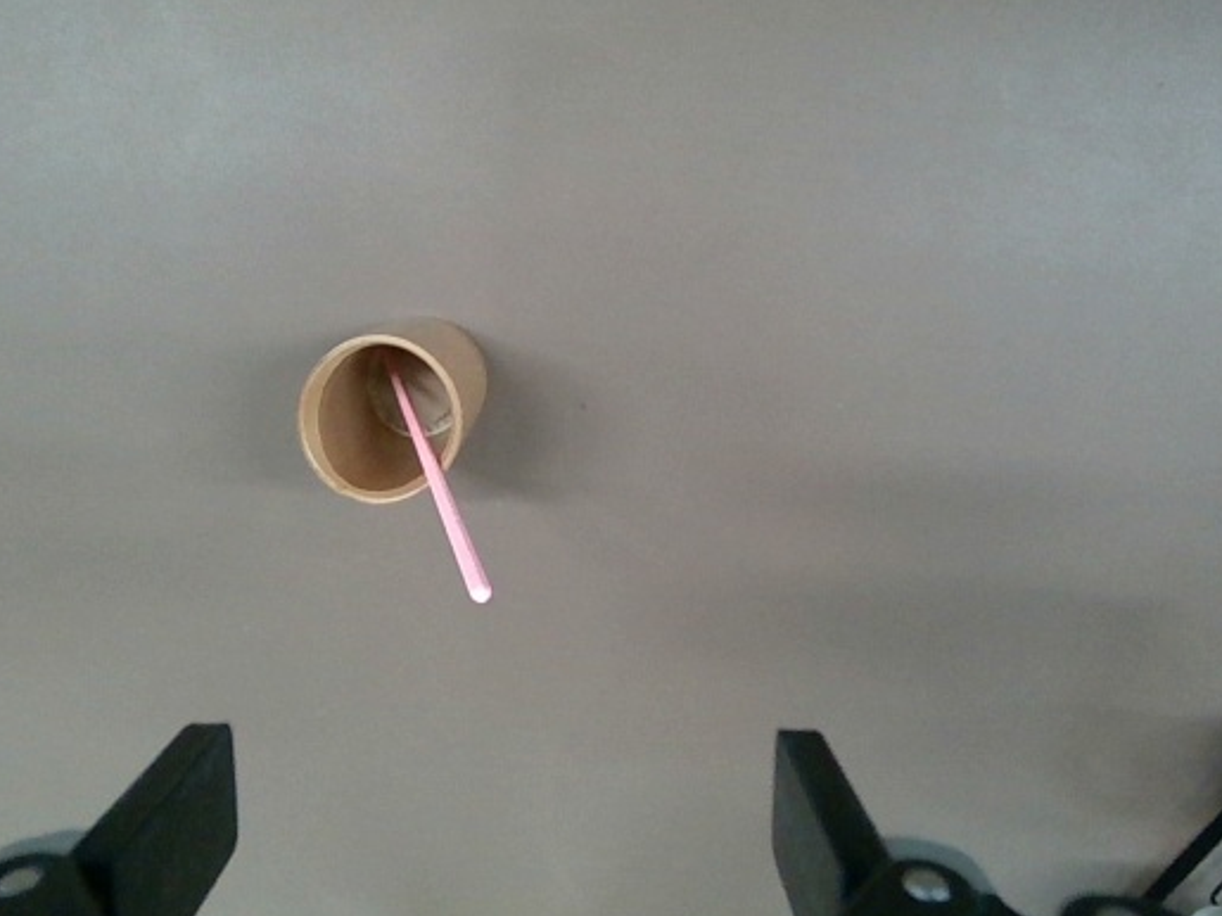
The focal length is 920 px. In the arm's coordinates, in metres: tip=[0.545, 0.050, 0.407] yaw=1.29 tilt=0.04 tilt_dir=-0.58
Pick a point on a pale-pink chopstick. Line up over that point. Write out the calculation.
Pale-pink chopstick: at (471, 568)
Going straight down, the gripper lands at: (559, 410)
Error right in the picture ≈ -0.035 m
Error up in the picture ≈ -0.039 m
Picture right, in the arm's axes = (cos(yaw), sin(yaw)) = (cos(1.29), sin(1.29)) = (0.277, 0.961)
Picture up, in the arm's axes = (-sin(yaw), cos(yaw)) = (-0.961, 0.277)
Move = error right × picture right + error up × picture up = -0.035 × (0.277, 0.961) + (-0.039) × (-0.961, 0.277) = (0.028, -0.044) m
Goal = tip + move = (0.545, 0.050) + (0.028, -0.044) = (0.573, 0.006) m
Distance to move = √(0.028² + (-0.044)²) = 0.052 m
Lined up already (within 0.02 m)? 0.052 ≥ 0.02, so no
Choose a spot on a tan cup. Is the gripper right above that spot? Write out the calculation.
Tan cup: at (357, 437)
Going straight down, the gripper lands at: (559, 410)
Error right in the picture ≈ -0.107 m
Error up in the picture ≈ -0.002 m
Picture right, in the arm's axes = (cos(yaw), sin(yaw)) = (cos(1.29), sin(1.29)) = (0.277, 0.961)
Picture up, in the arm's axes = (-sin(yaw), cos(yaw)) = (-0.961, 0.277)
Move = error right × picture right + error up × picture up = -0.107 × (0.277, 0.961) + (-0.002) × (-0.961, 0.277) = (-0.028, -0.103) m
Goal = tip + move = (0.545, 0.050) + (-0.028, -0.103) = (0.517, -0.053) m
Distance to move = √((-0.028)² + (-0.103)²) = 0.107 m
Lined up (within 0.02 m)? 0.107 ≥ 0.02, so no
